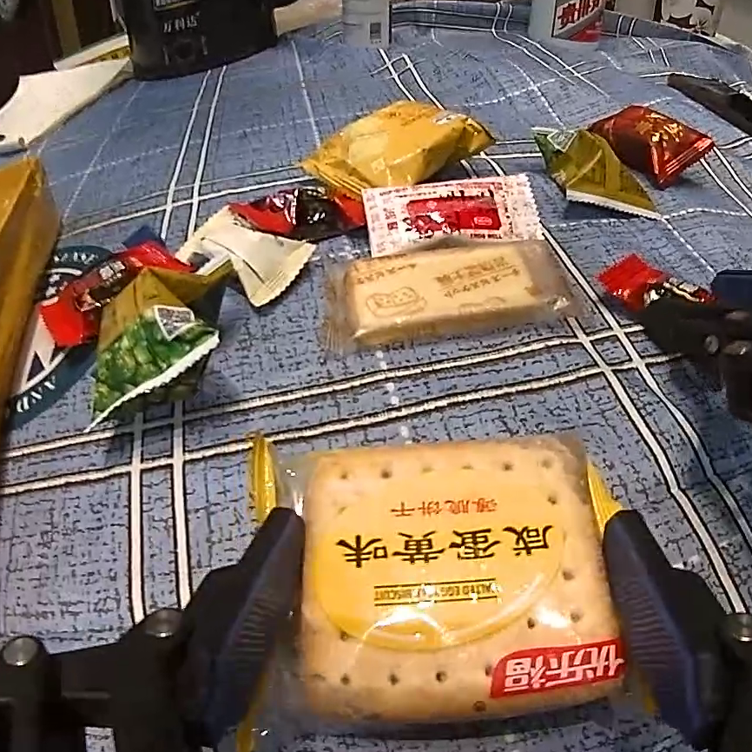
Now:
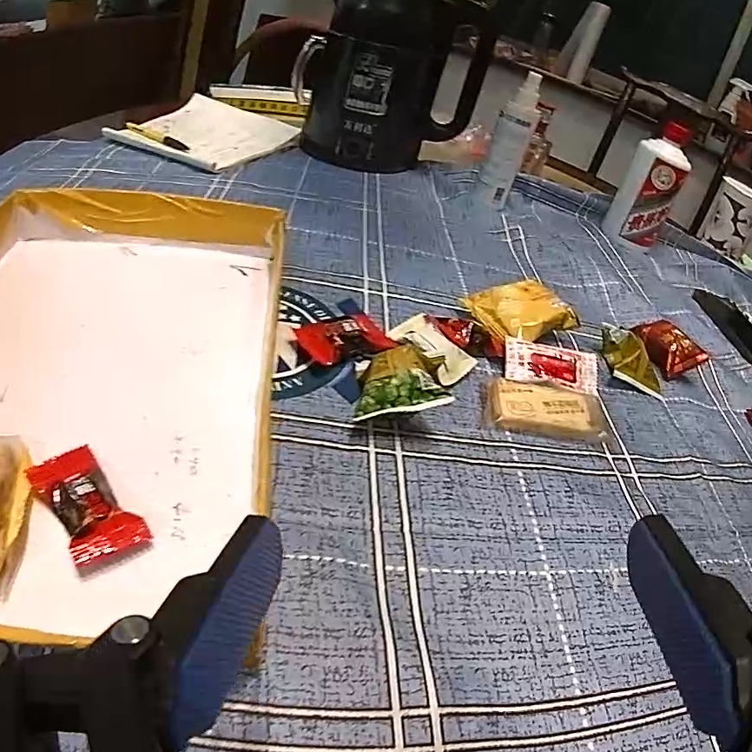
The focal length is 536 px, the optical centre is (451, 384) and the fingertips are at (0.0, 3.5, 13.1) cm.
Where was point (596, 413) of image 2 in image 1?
[541, 271]
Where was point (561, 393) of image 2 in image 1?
[472, 253]
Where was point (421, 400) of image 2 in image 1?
[173, 359]
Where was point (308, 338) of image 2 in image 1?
[58, 312]
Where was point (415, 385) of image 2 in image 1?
[154, 338]
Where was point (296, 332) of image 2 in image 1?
[43, 310]
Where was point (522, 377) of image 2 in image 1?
[397, 247]
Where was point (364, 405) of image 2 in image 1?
[98, 399]
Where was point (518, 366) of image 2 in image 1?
[389, 231]
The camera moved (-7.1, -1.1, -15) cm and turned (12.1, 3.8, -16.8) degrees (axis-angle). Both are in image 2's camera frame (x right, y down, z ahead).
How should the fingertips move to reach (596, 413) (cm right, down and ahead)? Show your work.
Match in image 1: (541, 271)
Lens distortion: small
Without the rotation = (541, 271) rotated by (-12.1, -3.8, 16.8) degrees = (516, 410)
Parallax in x = 516 - 596 = -80 px
Pixels from centre = 516 - 451 = 65 px
Depth = (focal length × move right - pixels from centre × move ahead) / parallax = (536 × (-7.1) - 65 × (-15)) / (-80) = (-3805.6 - (-975)) / (-80) = -2830.6 / (-80) = 35.4 cm
Right of the camera ≈ 9.8 cm
Down from the camera ≈ 2.0 cm
From the fingertips = (right, down, depth) - fingertips = (9.8, 2.0, 35.4) - (0.0, 3.5, 13.1) = (9.8, -1.5, 22.3) cm
Between the fingers? no
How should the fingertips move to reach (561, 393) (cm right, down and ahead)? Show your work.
Match in image 1: (472, 253)
Lens distortion: small
Without the rotation = (472, 253) rotated by (-12.1, -3.8, 16.8) degrees = (456, 373)
Parallax in x = 456 - 561 = -105 px
Pixels from centre = 456 - 451 = 5 px
Depth = (focal length × move right - pixels from centre × move ahead) / parallax = (536 × (-7.1) - 5 × (-15)) / (-105) = (-3805.6 - (-75)) / (-105) = -3730.6 / (-105) = 35.5 cm
Right of the camera = (x - centre x) × depth / focal length = (561 - 451) × 35.5 / 536 = 7.3 cm
Down from the camera = (y - centre y) × depth / focal length = (393 - 384) × 35.5 / 536 = 0.6 cm
From the fingertips = (right, down, depth) - fingertips = (7.3, 0.6, 35.5) - (0.0, 3.5, 13.1) = (7.3, -2.9, 22.4) cm
Between the fingers? no
